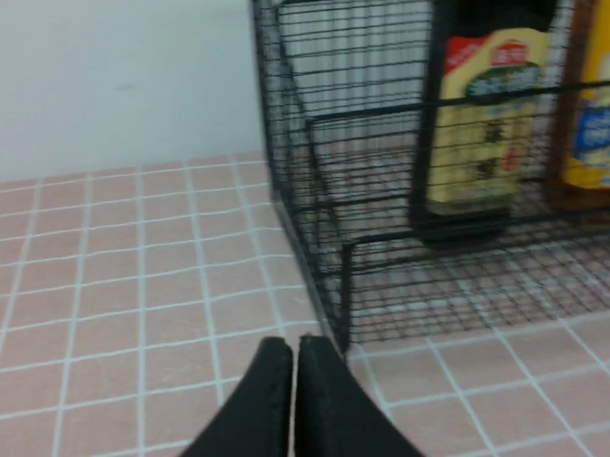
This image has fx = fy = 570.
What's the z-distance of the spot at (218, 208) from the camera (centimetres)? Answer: ~52.7 centimetres
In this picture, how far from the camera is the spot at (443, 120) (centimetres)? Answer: ~34.7 centimetres
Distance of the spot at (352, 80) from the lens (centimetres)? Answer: ~58.8 centimetres
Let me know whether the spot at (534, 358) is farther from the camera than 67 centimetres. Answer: no
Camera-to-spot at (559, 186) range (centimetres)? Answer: ~43.4 centimetres
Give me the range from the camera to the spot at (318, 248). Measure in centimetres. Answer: ~36.2 centimetres
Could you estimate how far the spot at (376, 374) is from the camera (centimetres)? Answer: ~36.4 centimetres
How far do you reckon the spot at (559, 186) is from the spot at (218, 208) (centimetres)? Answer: ~28.3 centimetres
